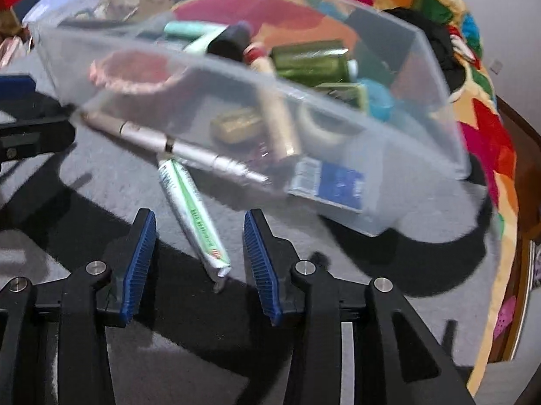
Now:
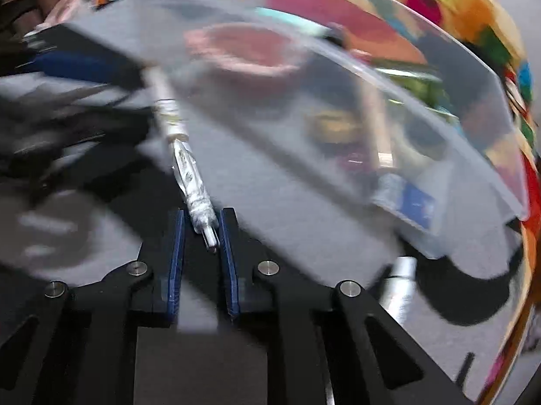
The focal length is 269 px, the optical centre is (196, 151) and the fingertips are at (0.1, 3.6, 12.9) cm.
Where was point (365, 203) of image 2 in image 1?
[280, 194]
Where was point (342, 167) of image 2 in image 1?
[251, 162]
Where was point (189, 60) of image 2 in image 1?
[95, 90]
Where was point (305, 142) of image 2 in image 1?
[214, 143]
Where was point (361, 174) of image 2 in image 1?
[271, 167]
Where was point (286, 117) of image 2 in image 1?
[191, 123]
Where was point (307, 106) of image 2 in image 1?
[212, 108]
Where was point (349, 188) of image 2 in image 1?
[262, 181]
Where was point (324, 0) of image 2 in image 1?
[240, 0]
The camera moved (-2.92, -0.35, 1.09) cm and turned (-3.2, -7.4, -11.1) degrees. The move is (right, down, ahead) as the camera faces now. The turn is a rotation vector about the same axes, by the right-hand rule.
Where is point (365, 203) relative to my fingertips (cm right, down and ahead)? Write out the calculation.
Same point in image 1: (280, 194)
Lens distortion: too large to triangulate
Depth ≈ 12.1 cm
Right of the camera ≈ 9.0 cm
Down from the camera ≈ 2.8 cm
From the fingertips = (right, down, depth) − fingertips = (9.0, 2.8, 12.1) − (0.1, 3.6, 12.9) = (8.9, -0.8, -0.8) cm
Between the fingers? no
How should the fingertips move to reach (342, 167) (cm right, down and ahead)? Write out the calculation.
Same point in image 1: (251, 162)
Lens distortion: too large to triangulate
Depth ≈ 11.9 cm
Right of the camera ≈ 7.2 cm
Down from the camera ≈ 0.8 cm
From the fingertips = (right, down, depth) − fingertips = (7.2, 0.8, 11.9) − (0.1, 3.6, 12.9) = (7.1, -2.8, -1.0) cm
Between the fingers? no
